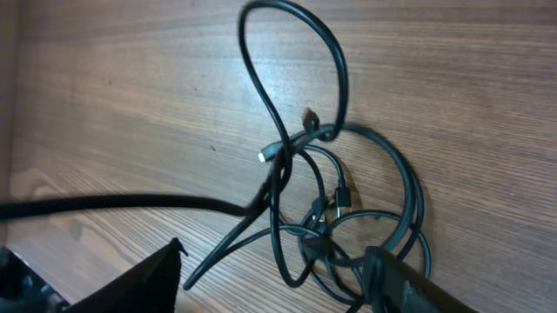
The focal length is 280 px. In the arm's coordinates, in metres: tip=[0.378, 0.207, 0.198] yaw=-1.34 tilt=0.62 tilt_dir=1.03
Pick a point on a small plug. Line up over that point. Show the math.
Small plug: at (343, 199)
Where the gripper would land: (371, 189)
Error right in the image ≈ -0.026 m
Error up in the image ≈ -0.011 m
Image right, in the arm's axes = (cos(yaw), sin(yaw)) = (cos(-1.34), sin(-1.34)) = (0.229, -0.973)
Image up, in the arm's axes = (-sin(yaw), cos(yaw)) = (0.973, 0.229)
Move = error right · image right + error up · image up = -0.026 · (0.229, -0.973) + (-0.011) · (0.973, 0.229) = (-0.017, 0.023) m
New position = tip + move = (0.378, 0.207) + (-0.017, 0.023) = (0.361, 0.230) m
Length of the move = √((-0.017)² + 0.023²) = 0.029 m
Already lined up (within 0.02 m)? 0.029 ≥ 0.02, so no
